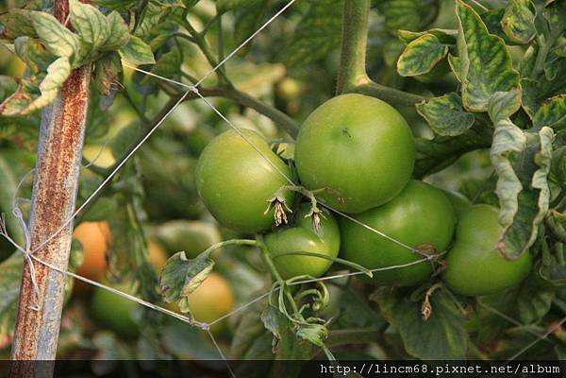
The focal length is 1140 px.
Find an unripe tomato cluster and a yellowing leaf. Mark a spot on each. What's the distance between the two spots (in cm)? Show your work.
Unripe tomato cluster: pixel (363, 193), depth: about 73.9 cm
Yellowing leaf: pixel (421, 56), depth: about 74.9 cm
Gap in the image plane: about 9.8 cm
Depth gap = 74.9 - 73.9 = 1.0 cm
Straight-line distance = sqrt(gap in the image plane^2 + depth gap^2) = sqrt(9.8^2 + 1.0^2) = 9.9 cm
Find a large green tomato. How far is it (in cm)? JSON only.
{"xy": [355, 152], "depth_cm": 73.1}
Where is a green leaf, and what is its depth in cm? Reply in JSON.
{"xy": [521, 183], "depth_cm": 67.5}
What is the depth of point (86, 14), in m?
0.676
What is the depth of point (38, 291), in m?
0.705
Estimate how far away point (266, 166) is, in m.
0.754
